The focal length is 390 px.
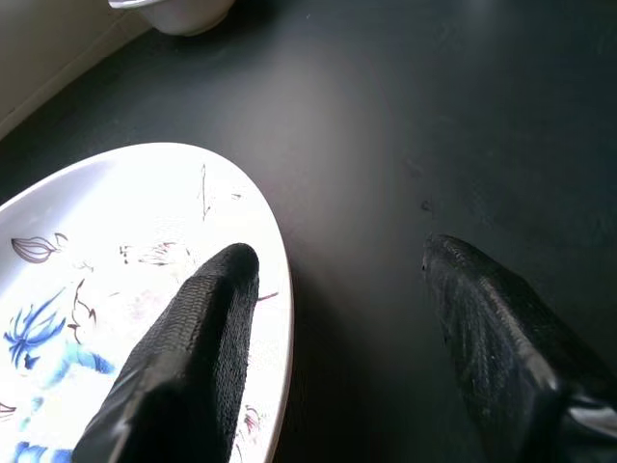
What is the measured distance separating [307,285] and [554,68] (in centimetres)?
15.1

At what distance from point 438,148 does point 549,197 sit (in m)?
0.05

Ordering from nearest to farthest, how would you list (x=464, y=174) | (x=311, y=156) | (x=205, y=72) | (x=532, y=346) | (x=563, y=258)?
(x=532, y=346) < (x=563, y=258) < (x=464, y=174) < (x=311, y=156) < (x=205, y=72)

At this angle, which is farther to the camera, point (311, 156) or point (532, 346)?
point (311, 156)

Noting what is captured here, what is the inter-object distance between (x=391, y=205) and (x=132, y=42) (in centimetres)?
34.9

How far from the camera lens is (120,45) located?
0.42m

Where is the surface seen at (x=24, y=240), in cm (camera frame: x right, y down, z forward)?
(-14.0, 0.7, 19.2)

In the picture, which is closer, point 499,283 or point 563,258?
point 499,283

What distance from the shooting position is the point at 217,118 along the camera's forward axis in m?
0.25

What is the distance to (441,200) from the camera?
0.15 meters

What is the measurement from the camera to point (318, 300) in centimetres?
14.6

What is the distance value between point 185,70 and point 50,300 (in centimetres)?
20.1

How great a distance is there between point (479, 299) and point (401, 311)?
61 mm

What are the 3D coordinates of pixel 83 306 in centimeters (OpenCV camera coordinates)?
(-10.2, 3.6, 17.5)

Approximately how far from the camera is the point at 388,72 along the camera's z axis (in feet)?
0.71

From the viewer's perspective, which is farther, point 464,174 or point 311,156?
point 311,156

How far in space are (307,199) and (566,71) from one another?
130mm

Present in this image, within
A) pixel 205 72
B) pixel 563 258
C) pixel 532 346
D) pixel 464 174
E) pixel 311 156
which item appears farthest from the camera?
pixel 205 72

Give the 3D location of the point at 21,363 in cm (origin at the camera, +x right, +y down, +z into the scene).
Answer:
(-12.4, 6.0, 16.8)

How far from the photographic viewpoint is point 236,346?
0.248 feet

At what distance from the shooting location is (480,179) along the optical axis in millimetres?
154

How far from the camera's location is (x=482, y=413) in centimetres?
7.4

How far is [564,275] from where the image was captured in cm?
12.3
